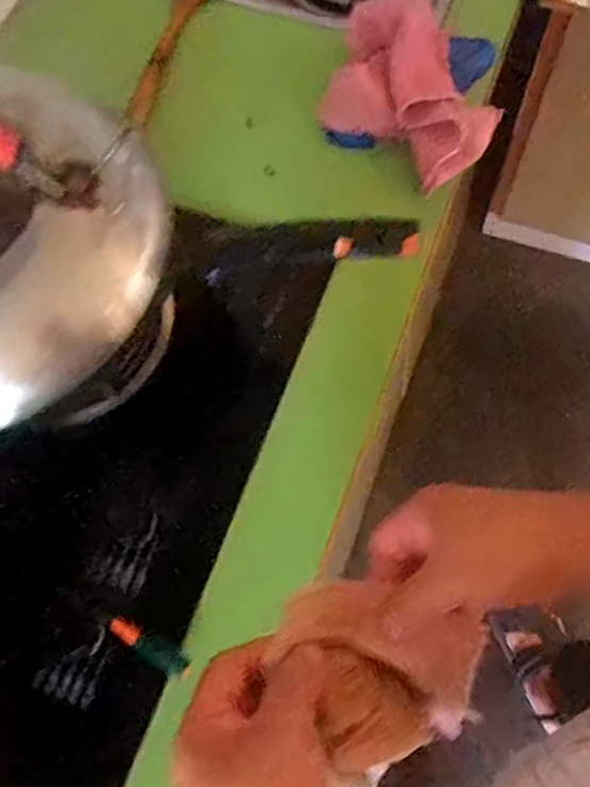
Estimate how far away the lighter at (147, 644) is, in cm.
57.2
